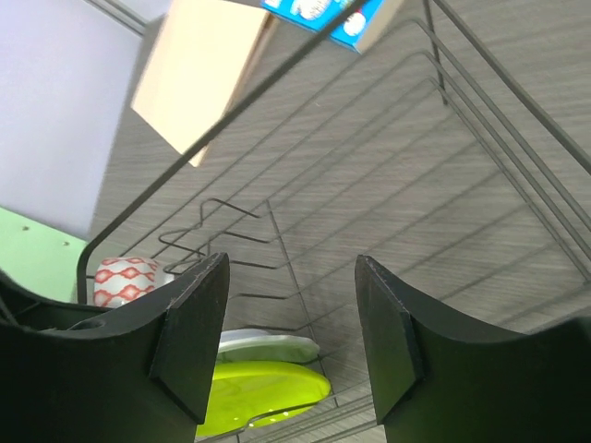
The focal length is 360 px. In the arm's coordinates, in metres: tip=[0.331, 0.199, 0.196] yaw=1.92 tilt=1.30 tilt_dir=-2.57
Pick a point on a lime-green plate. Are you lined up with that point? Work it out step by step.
Lime-green plate: at (249, 389)
Going straight down, the gripper lands at: (435, 306)
Error right in the image: about -0.087 m
Error up in the image: about -0.057 m
Image right, in the arm's axes = (cos(yaw), sin(yaw)) = (cos(1.92), sin(1.92)) = (-0.342, 0.940)
Image up, in the arm's axes = (-sin(yaw), cos(yaw)) = (-0.940, -0.342)
Move = error right * image right + error up * image up = -0.087 * (-0.342, 0.940) + (-0.057) * (-0.940, -0.342) = (0.083, -0.062) m
Target = tip + move = (0.331, 0.199) + (0.083, -0.062) = (0.414, 0.137) m
Length of the move = sqrt(0.083^2 + (-0.062)^2) = 0.104 m
Lined up (within 0.02 m)? 0.104 >= 0.02, so no
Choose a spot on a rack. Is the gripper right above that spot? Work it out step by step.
Rack: at (294, 233)
Going straight down, the gripper lands at: (435, 306)
Error right in the image: about -0.137 m
Error up in the image: about 0.085 m
Image right, in the arm's axes = (cos(yaw), sin(yaw)) = (cos(1.92), sin(1.92)) = (-0.342, 0.940)
Image up, in the arm's axes = (-sin(yaw), cos(yaw)) = (-0.940, -0.342)
Move = error right * image right + error up * image up = -0.137 * (-0.342, 0.940) + 0.085 * (-0.940, -0.342) = (-0.033, -0.158) m
Target = tip + move = (0.331, 0.199) + (-0.033, -0.158) = (0.298, 0.041) m
Length of the move = sqrt((-0.033)^2 + (-0.158)^2) = 0.161 m
Lined up (within 0.02 m)? 0.161 >= 0.02, so no
